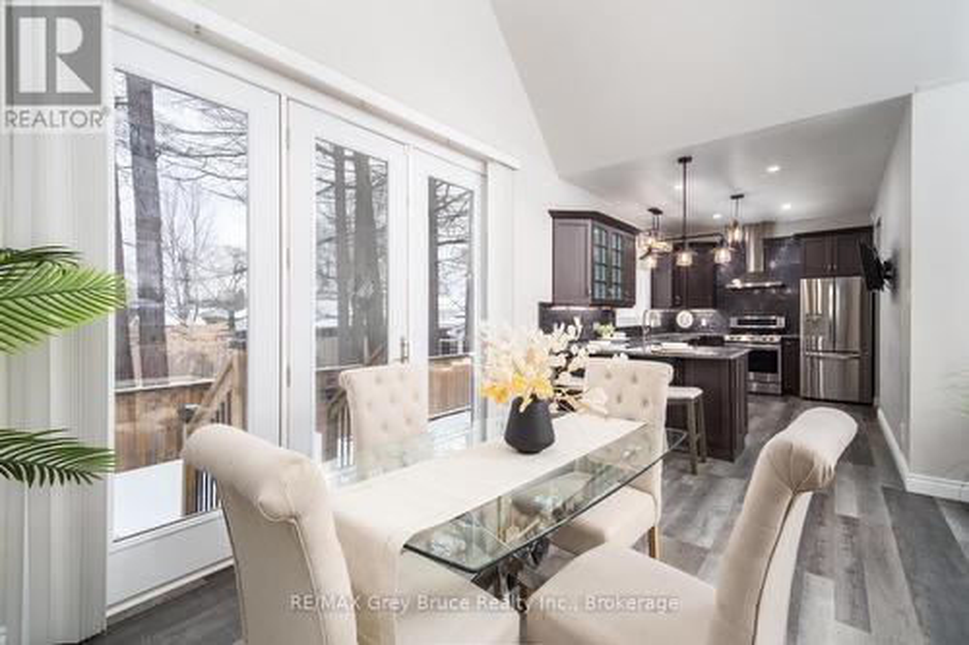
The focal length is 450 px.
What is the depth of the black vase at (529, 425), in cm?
175.1
